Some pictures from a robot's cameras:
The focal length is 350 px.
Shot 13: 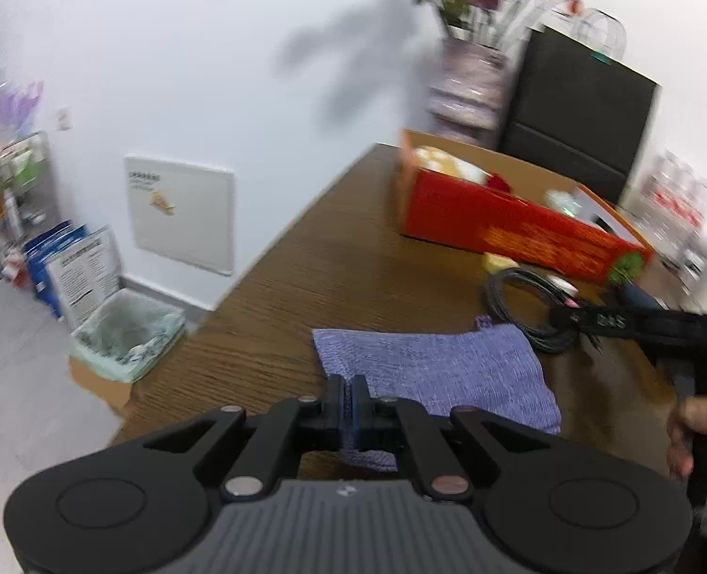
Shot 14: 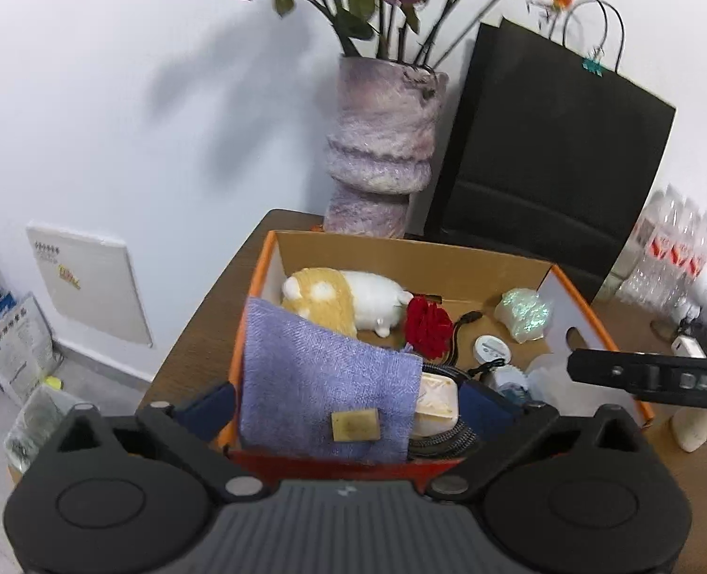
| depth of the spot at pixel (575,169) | 33.3 centimetres |
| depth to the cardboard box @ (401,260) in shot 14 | 35.5 centimetres |
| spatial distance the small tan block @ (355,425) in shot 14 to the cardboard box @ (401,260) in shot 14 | 19.0 centimetres |
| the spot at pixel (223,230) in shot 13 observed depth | 91.8 centimetres |
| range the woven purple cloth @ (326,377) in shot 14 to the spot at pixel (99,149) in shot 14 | 62.8 centimetres |
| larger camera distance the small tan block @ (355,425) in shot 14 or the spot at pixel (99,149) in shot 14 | the spot at pixel (99,149) in shot 14 |
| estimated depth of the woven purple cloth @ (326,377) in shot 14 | 23.7 centimetres |
